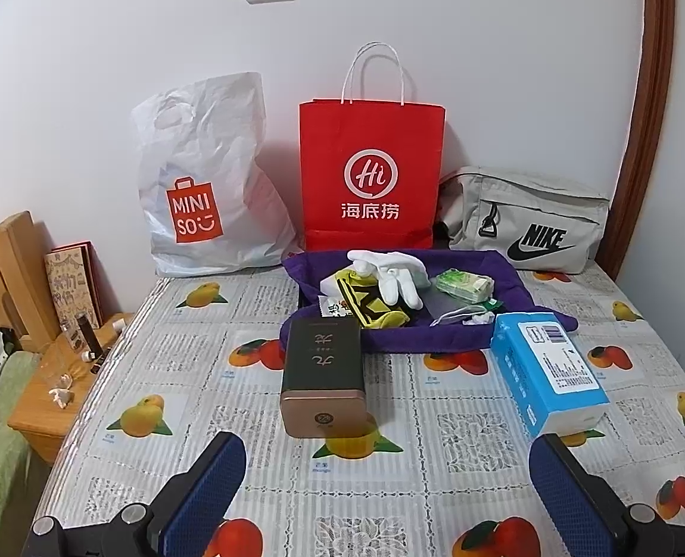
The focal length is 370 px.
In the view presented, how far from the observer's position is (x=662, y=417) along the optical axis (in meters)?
0.325

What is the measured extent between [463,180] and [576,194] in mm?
229

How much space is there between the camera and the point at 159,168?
1.631 ft

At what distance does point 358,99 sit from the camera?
0.630 m

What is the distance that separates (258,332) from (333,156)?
297 millimetres

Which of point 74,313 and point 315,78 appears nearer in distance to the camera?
point 315,78

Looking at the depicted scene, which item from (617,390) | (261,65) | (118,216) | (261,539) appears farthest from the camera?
(118,216)

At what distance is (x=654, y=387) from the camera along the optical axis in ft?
1.216

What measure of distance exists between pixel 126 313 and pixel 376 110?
776mm

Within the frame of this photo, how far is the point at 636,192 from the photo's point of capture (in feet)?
2.108

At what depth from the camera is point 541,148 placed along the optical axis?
0.664 metres

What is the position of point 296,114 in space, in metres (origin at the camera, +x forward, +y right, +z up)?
(0.642, -0.092, 0.311)

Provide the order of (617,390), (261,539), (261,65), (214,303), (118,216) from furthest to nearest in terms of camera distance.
(118,216), (261,65), (214,303), (617,390), (261,539)

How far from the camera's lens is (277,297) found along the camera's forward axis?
55.7 centimetres

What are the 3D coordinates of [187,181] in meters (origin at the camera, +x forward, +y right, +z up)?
(0.500, -0.231, 0.149)

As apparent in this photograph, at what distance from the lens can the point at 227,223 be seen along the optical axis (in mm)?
539

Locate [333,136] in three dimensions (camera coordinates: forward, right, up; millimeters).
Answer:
(554, -19, 227)

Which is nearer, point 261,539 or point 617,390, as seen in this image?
point 261,539

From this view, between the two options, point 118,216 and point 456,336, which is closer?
point 456,336

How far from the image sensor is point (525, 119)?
636 millimetres

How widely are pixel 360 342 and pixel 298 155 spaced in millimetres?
446

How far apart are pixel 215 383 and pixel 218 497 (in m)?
0.353

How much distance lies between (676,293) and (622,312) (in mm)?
194
